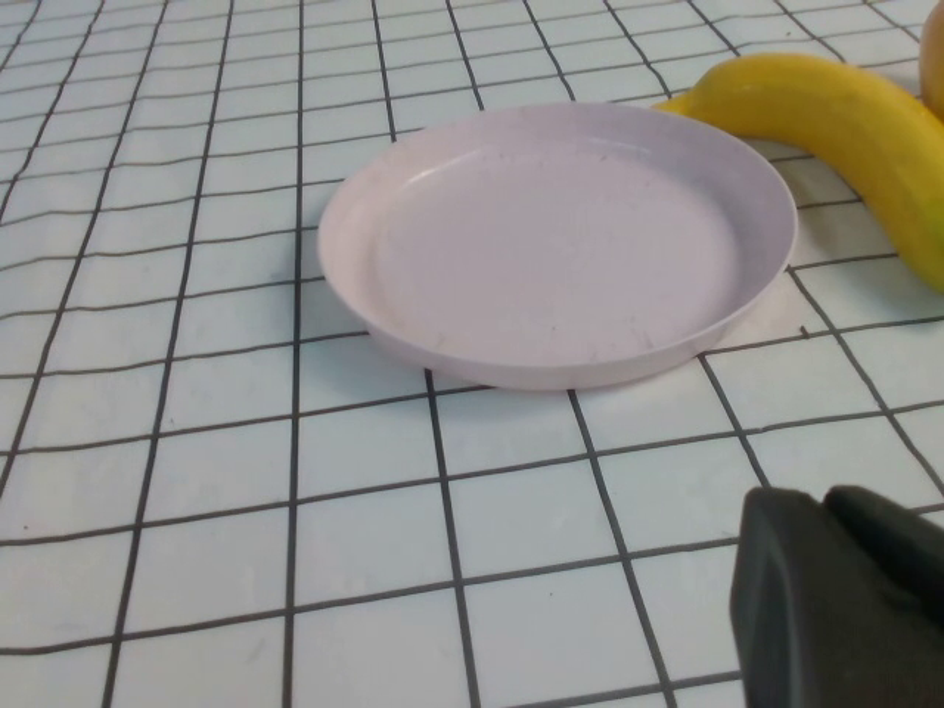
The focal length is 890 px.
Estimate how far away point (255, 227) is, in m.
0.40
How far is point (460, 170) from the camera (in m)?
0.42
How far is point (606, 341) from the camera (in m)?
0.32
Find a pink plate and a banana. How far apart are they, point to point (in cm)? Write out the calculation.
Pink plate: at (561, 244), depth ≈ 37.0 cm
Banana: at (841, 124), depth ≈ 36.9 cm
Gap across the image ≈ 12.4 cm
Depth gap = 37.0 - 36.9 = 0.1 cm
Distance = √(gap across the image² + depth gap²) = √(12.4² + 0.1²) = 12.4 cm
